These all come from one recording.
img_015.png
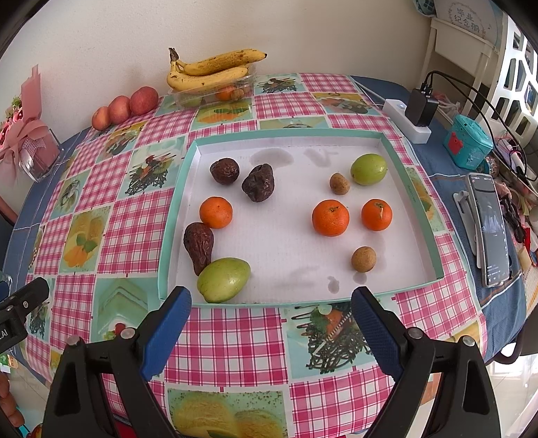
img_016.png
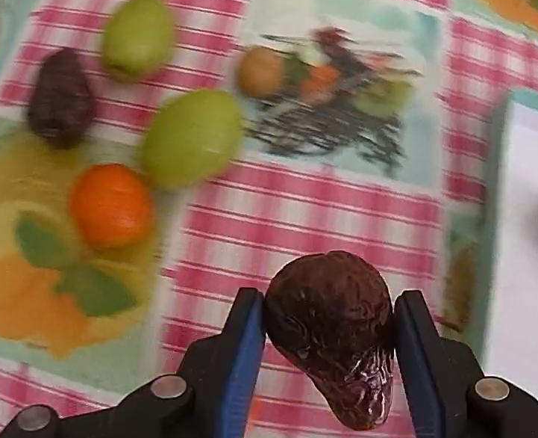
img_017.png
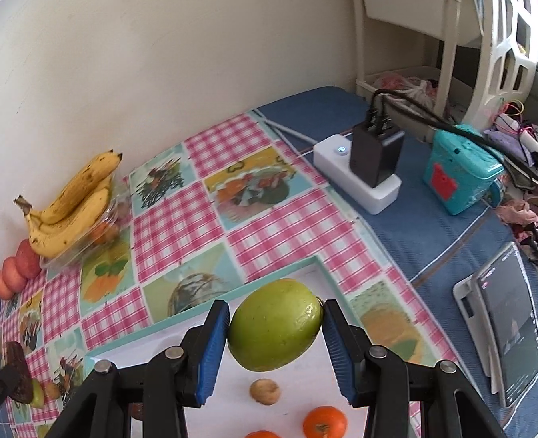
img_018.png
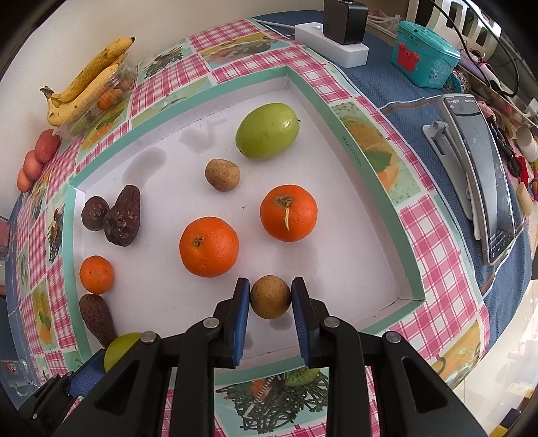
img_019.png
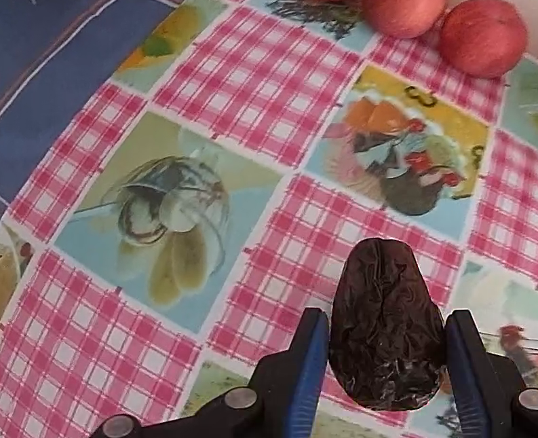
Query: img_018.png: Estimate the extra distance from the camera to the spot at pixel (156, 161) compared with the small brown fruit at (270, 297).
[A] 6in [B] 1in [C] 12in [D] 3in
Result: D
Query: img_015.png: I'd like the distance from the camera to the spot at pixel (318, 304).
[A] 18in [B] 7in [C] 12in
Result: B
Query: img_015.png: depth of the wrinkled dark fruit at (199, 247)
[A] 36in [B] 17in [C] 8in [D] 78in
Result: C
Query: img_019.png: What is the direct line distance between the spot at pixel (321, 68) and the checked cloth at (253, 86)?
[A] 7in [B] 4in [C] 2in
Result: C
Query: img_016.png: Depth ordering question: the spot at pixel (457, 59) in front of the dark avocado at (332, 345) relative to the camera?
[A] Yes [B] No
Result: B
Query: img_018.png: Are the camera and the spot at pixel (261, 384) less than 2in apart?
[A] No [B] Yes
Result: A
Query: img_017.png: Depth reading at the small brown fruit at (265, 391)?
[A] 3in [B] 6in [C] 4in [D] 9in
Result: B
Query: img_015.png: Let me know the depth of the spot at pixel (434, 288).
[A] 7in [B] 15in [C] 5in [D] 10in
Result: A
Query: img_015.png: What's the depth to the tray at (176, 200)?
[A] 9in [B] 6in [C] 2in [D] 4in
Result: A
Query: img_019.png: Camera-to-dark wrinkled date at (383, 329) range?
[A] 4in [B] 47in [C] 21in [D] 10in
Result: A
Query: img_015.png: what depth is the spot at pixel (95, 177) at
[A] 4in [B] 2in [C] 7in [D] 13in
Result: D
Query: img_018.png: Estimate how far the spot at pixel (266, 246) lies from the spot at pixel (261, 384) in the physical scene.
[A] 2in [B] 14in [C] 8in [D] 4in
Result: D
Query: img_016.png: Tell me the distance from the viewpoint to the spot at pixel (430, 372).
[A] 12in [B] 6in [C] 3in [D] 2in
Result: C
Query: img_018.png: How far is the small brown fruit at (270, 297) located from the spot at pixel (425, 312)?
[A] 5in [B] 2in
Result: A
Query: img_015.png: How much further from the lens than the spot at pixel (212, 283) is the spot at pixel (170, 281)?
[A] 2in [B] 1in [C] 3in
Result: B
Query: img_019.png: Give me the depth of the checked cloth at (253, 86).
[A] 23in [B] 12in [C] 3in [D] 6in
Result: B
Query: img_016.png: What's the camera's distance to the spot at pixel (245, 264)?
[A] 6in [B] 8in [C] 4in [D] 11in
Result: B
